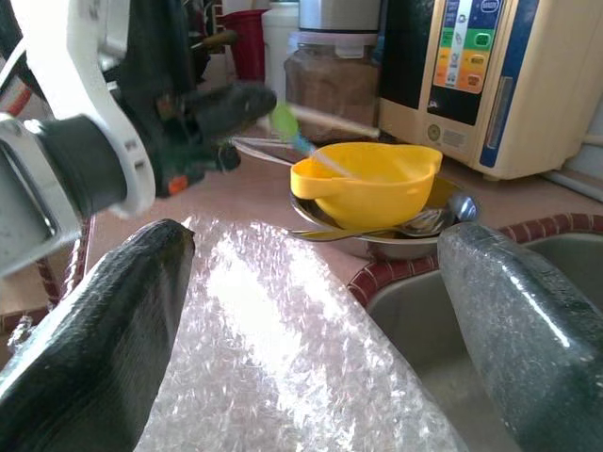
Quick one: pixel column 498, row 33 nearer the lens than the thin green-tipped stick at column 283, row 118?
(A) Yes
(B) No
(B)
